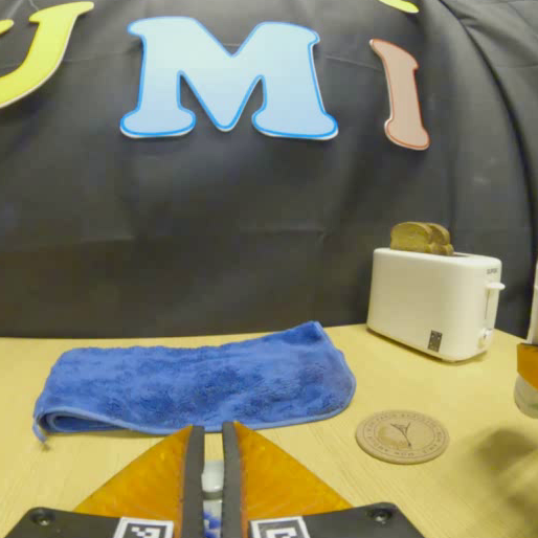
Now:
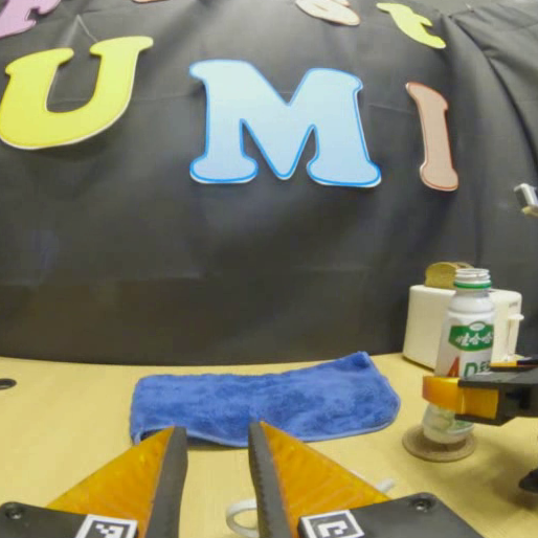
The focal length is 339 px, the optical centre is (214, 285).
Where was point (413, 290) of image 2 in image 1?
[378, 253]
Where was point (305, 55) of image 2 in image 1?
[257, 11]
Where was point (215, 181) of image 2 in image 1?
[147, 135]
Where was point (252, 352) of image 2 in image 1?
[194, 322]
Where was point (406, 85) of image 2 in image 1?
[370, 41]
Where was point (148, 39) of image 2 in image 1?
[89, 3]
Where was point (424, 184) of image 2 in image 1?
[389, 140]
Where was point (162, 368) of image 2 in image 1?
[91, 341]
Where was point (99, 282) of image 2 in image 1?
[28, 250]
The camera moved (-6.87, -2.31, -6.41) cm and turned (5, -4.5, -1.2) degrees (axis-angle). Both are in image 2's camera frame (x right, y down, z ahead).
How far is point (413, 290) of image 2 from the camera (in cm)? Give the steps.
In image 1: (378, 253)
Lens distortion: too large to triangulate
Depth ≈ 62.4 cm
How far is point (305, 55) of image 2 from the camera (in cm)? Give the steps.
In image 1: (257, 11)
Lens distortion: too large to triangulate
Depth ≈ 61.0 cm
